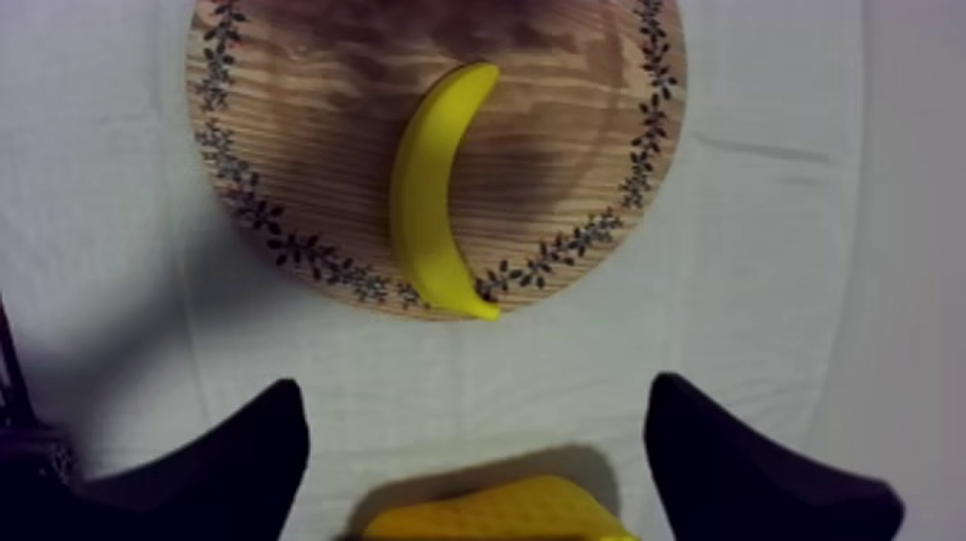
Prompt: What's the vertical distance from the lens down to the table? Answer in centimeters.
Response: 31.8

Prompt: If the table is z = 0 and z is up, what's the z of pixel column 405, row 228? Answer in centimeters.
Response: 3.6

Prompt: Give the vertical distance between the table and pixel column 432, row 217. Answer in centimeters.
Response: 3.7

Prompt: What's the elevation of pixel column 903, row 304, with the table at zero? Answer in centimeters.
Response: 6.1

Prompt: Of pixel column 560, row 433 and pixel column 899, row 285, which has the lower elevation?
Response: pixel column 560, row 433

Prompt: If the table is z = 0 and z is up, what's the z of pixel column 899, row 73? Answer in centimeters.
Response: 2.9

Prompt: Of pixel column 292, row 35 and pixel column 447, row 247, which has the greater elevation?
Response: pixel column 447, row 247

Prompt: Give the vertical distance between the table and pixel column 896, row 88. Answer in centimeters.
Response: 2.6

